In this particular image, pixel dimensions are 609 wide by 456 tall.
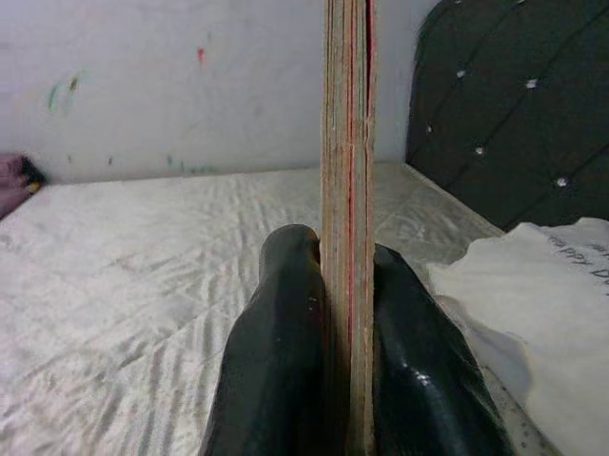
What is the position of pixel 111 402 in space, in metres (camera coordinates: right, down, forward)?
(-0.269, 0.247, 0.533)

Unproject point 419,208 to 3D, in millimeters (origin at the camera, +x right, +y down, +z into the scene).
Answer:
(317, -47, 1076)

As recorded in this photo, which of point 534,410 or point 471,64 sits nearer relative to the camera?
point 534,410

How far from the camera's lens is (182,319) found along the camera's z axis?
26.81 inches

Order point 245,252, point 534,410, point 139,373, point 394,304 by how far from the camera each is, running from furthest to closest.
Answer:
point 245,252, point 139,373, point 534,410, point 394,304

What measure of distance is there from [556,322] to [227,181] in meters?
0.990

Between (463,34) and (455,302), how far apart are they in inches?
29.72

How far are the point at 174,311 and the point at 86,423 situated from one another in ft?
0.746

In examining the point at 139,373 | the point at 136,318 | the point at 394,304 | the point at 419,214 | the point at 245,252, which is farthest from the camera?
the point at 419,214

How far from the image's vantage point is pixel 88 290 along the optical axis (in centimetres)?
75.7

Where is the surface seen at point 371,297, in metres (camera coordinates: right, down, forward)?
(0.011, 0.013, 0.067)

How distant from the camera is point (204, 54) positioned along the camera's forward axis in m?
1.182

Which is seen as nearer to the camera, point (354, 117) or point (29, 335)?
point (354, 117)

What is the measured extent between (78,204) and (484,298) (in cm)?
107.6

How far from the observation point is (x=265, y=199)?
1129 millimetres

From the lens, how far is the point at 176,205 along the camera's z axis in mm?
1093

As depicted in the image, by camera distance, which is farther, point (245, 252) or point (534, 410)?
point (245, 252)

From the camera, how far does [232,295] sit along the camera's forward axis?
2.427ft

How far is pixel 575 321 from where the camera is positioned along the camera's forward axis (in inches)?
18.91

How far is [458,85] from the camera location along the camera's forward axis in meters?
1.066

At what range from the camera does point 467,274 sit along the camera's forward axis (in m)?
0.659

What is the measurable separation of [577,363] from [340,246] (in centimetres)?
51.0

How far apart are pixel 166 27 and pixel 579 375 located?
125.4cm
